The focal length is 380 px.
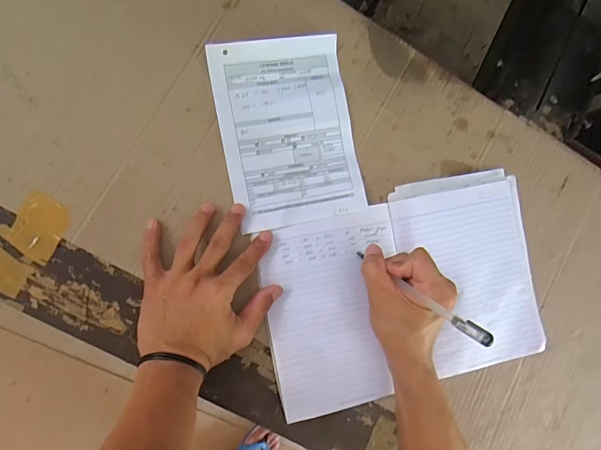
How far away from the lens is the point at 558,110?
0.505m

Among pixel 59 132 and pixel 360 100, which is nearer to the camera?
pixel 59 132

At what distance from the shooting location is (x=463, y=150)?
46.4 cm

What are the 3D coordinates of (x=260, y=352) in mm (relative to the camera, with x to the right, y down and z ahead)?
(-43, 136, 406)

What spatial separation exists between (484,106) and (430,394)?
13.35 inches

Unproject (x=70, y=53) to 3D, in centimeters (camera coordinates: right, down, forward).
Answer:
(-24.1, -17.9, 39.8)

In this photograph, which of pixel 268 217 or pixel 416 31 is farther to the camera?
pixel 416 31

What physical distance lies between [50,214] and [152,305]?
140mm

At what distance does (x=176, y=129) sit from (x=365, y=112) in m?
0.216

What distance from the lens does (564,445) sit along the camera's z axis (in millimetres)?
462

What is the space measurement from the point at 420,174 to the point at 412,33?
119.2 centimetres

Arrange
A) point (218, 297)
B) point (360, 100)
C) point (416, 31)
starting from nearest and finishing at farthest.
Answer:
point (218, 297) < point (360, 100) < point (416, 31)

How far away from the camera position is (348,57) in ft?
1.467

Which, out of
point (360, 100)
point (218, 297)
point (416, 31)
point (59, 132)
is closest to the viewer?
point (218, 297)

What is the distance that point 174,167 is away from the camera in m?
0.407

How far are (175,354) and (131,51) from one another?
31.7cm

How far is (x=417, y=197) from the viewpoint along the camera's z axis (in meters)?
0.442

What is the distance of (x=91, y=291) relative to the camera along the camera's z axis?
383mm

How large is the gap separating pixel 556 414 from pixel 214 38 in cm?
60.2

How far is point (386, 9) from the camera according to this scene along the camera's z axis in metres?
1.405

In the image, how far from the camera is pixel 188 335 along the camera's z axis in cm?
34.6

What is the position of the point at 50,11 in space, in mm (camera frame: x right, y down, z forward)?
(-261, -223, 397)

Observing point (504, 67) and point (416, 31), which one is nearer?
point (504, 67)
